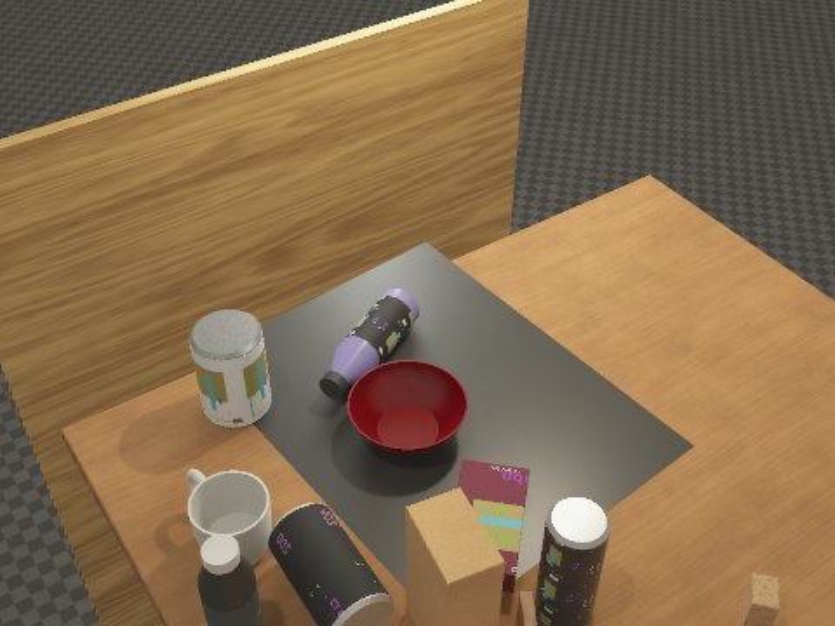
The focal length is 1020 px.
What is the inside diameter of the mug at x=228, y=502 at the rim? 2.7 inches.
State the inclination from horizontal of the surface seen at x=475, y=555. 0°.
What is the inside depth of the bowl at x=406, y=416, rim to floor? 1.6 inches.
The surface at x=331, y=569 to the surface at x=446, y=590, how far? 5.5 inches.
